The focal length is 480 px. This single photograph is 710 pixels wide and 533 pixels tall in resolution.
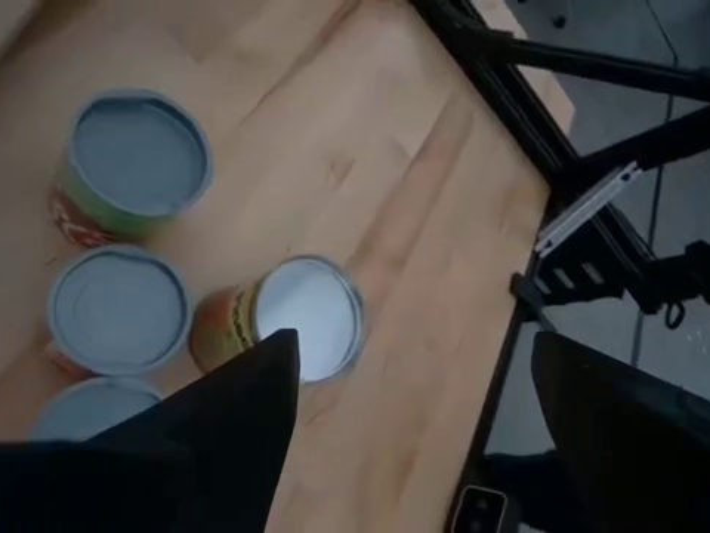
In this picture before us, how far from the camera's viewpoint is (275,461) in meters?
0.09

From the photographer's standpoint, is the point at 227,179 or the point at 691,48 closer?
the point at 227,179

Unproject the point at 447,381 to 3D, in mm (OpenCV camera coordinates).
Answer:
(86, 106, 438)

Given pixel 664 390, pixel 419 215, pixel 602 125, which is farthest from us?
pixel 602 125

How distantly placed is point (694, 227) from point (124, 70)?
4207mm

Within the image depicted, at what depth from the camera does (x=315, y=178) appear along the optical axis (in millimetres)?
398

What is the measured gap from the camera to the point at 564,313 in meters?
2.17

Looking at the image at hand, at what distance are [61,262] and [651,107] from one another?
13.610 ft

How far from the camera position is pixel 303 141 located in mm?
398

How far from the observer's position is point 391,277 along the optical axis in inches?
16.73

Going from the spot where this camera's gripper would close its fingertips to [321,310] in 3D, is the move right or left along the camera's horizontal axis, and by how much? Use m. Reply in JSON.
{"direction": "left", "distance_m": 0.033}

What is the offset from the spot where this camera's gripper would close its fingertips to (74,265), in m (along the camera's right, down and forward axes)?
(-0.146, -0.020, 0.120)

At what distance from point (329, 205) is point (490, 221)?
218 millimetres

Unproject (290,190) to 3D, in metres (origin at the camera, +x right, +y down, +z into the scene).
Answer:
(-0.050, -0.060, 0.380)

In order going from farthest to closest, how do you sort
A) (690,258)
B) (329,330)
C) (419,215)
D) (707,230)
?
(707,230) > (690,258) > (419,215) > (329,330)

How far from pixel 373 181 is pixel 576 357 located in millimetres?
362

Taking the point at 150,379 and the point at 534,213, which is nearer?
the point at 150,379

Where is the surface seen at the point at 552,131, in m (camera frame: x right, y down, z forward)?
(0.257, -0.176, 0.611)

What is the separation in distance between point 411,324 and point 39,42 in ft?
1.09

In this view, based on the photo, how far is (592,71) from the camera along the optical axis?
19.48 inches

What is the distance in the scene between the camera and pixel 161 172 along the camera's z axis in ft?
0.79

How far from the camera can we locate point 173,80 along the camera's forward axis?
1.117 ft

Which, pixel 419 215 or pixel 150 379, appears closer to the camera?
pixel 150 379

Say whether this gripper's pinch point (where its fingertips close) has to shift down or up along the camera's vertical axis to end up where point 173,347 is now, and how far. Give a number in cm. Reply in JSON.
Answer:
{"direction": "down", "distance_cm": 2.1}

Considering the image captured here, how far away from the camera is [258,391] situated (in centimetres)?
7.8

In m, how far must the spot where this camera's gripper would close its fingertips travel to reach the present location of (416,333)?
0.32

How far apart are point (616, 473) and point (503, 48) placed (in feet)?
1.77
